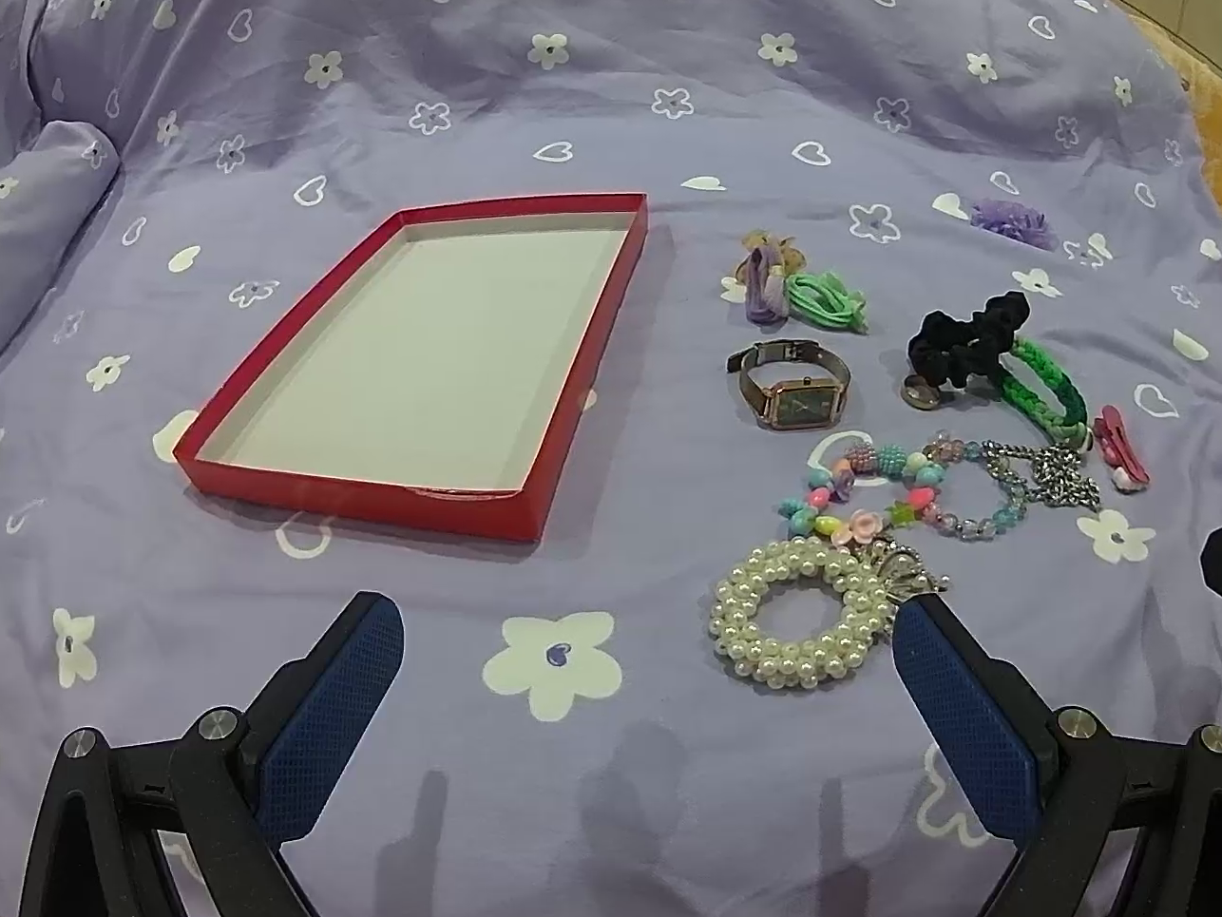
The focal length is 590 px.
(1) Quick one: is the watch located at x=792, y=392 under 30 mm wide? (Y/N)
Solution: N.
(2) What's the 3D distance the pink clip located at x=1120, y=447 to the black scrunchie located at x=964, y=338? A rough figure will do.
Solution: Roughly 112 mm.
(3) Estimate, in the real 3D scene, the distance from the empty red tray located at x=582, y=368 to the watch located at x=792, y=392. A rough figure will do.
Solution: Roughly 98 mm.
